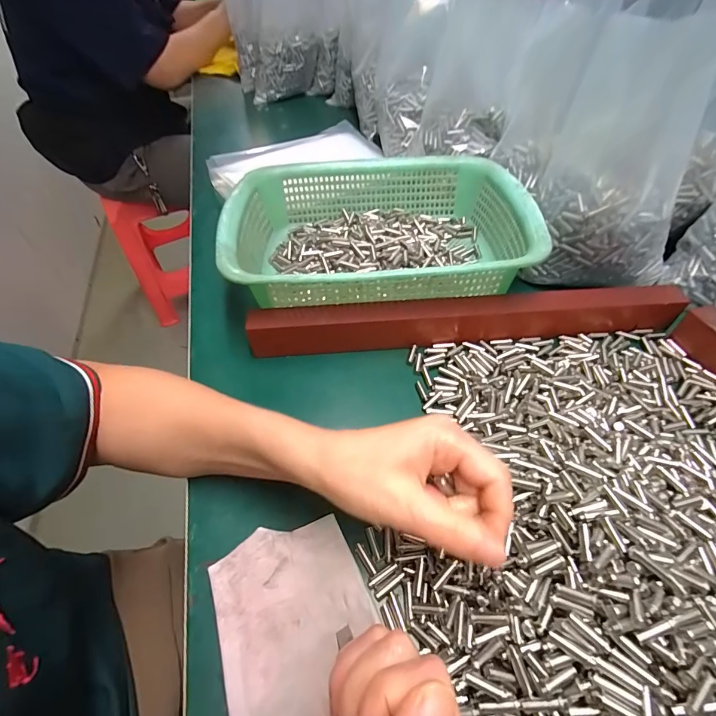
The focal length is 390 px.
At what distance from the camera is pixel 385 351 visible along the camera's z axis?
1.190 ft

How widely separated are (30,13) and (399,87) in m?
0.74

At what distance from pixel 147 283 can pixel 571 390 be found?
58.54 inches

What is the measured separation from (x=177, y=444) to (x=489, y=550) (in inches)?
7.61

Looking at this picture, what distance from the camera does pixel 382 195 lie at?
1.572 ft

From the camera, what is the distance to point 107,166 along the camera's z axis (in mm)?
1055

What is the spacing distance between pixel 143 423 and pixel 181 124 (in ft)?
3.72

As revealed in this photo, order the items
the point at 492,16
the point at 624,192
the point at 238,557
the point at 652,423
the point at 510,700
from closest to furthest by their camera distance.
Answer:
the point at 510,700
the point at 238,557
the point at 652,423
the point at 624,192
the point at 492,16

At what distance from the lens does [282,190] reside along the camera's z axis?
46.4 cm

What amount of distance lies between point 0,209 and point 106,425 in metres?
1.38

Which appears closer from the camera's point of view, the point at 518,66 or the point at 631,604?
the point at 631,604

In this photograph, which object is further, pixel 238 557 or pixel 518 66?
pixel 518 66

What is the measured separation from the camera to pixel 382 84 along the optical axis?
1.965ft

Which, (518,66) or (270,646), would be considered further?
(518,66)

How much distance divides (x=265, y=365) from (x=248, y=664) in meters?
0.22

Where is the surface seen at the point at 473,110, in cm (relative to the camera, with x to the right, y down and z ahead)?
(14.2, -30.2, 47.7)

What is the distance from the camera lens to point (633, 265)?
1.214 ft

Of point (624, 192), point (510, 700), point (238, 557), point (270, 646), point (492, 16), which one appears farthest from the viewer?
point (492, 16)

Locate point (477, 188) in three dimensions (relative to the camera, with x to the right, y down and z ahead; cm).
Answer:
(14.2, -20.0, 45.8)

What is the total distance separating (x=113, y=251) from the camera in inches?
54.61

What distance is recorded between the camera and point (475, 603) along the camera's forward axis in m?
0.21

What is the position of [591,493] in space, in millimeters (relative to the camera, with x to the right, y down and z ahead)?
(136, 79, 217)

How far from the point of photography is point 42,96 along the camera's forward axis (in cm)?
92.0
